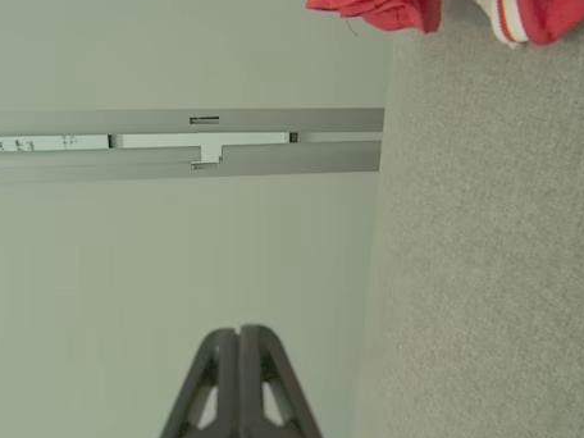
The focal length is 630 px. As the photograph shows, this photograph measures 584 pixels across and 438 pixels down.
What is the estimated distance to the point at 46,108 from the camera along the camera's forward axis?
0.713 meters

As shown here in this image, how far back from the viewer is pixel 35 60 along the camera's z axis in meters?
0.697

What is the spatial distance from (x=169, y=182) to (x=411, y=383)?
0.463 metres

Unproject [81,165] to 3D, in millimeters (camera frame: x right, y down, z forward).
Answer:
(-246, -63, 726)

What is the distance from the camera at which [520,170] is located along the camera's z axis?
260 millimetres

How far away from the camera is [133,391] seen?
0.830 metres

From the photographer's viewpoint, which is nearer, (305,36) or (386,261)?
(386,261)

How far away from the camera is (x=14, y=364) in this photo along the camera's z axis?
0.780 metres

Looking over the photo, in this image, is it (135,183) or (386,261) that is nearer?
(386,261)

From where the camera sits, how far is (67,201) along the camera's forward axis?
73.5cm

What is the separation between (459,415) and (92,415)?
65.6cm

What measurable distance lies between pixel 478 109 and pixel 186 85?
1.653 feet

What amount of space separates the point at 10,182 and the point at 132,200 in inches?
5.59

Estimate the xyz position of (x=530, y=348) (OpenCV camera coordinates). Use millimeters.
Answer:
(90, 50, 248)

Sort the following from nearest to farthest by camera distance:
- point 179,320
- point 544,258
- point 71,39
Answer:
point 544,258 < point 71,39 < point 179,320

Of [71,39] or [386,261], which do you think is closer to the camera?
[386,261]

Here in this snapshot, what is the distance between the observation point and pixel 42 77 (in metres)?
0.704

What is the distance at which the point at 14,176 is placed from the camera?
0.712 m

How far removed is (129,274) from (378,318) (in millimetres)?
423

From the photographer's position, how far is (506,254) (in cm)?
26.7

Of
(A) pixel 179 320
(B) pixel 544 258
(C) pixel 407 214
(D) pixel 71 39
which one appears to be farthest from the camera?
(A) pixel 179 320

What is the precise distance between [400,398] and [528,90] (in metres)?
0.210

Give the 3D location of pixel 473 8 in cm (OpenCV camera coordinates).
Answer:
(8.0, -9.3, 30.6)
